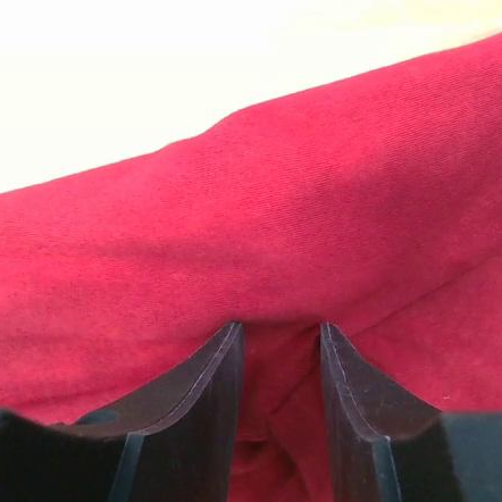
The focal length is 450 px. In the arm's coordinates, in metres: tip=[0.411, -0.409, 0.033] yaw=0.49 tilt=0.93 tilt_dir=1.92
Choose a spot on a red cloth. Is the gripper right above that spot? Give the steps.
Red cloth: at (421, 203)
Going straight down, the gripper lands at: (277, 332)
Error right in the picture ≈ 0.050 m
Error up in the picture ≈ 0.045 m
Picture right, in the arm's axes = (cos(yaw), sin(yaw)) = (cos(0.49), sin(0.49)) = (0.882, 0.471)
Picture up, in the arm's axes = (-sin(yaw), cos(yaw)) = (-0.471, 0.882)
Move = error right × picture right + error up × picture up = 0.050 × (0.882, 0.471) + 0.045 × (-0.471, 0.882) = (0.023, 0.063) m
New position = tip + move = (0.411, -0.409) + (0.023, 0.063) = (0.434, -0.346) m
Distance to move = √(0.023² + 0.063²) = 0.067 m
Lined up (within 0.02 m)? 0.067 ≥ 0.02, so no
